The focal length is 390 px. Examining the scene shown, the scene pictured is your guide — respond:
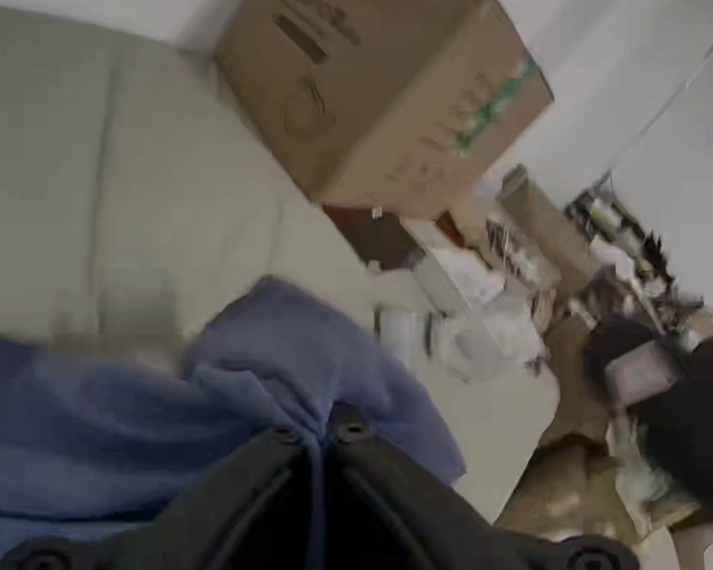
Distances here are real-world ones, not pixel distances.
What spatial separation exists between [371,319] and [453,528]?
0.523m

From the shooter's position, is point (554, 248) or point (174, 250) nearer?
point (174, 250)

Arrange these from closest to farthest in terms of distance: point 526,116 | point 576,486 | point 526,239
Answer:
point 526,116
point 576,486
point 526,239

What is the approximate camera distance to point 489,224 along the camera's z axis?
4.275 ft

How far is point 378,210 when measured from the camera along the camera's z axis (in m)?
0.857

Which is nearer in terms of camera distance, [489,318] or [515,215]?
[489,318]

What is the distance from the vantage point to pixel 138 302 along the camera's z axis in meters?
0.335

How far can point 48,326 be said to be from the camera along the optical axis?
25.6 centimetres

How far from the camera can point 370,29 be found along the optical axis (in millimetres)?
588

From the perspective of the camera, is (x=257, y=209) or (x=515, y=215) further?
(x=515, y=215)

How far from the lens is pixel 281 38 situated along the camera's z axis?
716 millimetres

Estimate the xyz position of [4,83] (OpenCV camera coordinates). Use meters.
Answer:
(-0.481, -0.269, 0.341)

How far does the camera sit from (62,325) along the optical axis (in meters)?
0.266

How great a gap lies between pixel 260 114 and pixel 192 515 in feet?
2.693

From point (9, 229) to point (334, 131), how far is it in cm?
52.5

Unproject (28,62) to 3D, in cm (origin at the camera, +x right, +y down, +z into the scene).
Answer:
(-50.2, -33.5, 39.3)

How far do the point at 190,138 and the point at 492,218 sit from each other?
3.633 ft

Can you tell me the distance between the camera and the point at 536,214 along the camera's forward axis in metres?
1.487

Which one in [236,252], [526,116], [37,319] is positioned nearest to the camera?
[37,319]

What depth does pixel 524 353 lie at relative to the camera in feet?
2.440

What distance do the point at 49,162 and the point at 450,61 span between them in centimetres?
59.9

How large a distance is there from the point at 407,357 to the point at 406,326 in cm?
4.9

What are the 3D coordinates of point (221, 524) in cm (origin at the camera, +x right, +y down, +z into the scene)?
(-2.3, 4.4, 6.0)
